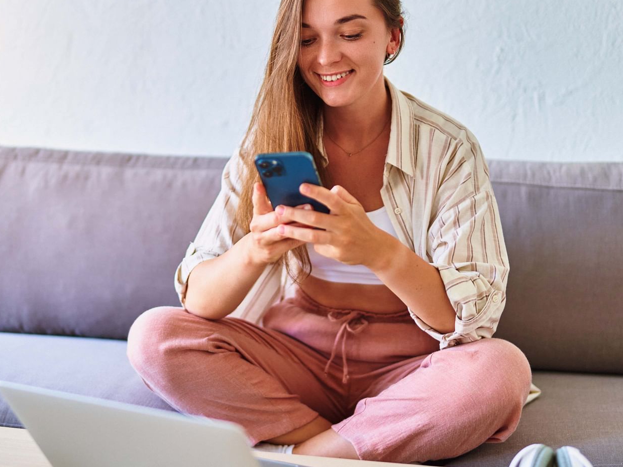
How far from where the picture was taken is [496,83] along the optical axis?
2.18 metres

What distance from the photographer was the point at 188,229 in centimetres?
196

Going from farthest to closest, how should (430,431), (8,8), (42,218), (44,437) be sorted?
(8,8)
(42,218)
(430,431)
(44,437)

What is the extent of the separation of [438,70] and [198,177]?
690mm

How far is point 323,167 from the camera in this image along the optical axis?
1.67m

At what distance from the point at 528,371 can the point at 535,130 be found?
92 centimetres

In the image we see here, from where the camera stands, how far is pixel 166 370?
1445 mm

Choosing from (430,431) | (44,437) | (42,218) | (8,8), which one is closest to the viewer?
(44,437)

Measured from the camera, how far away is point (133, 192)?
6.60 feet

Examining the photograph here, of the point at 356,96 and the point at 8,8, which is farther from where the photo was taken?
the point at 8,8

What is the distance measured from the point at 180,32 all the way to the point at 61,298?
31.8 inches

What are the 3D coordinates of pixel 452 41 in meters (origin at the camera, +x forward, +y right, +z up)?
(2.19, 0.36, 0.49)

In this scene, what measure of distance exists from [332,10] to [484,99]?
790 mm

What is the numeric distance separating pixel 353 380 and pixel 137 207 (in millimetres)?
722

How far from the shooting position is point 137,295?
1945 millimetres

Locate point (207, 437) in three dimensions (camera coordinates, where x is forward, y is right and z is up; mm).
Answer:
(762, -93, -183)

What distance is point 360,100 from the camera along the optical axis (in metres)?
1.67

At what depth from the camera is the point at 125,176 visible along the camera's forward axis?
2035mm

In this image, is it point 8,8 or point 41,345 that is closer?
point 41,345

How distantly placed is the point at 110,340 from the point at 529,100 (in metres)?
1.19

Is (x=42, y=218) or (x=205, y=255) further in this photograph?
(x=42, y=218)

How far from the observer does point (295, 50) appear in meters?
1.51

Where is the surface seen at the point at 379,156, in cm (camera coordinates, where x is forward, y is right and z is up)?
(169, 13, 15)
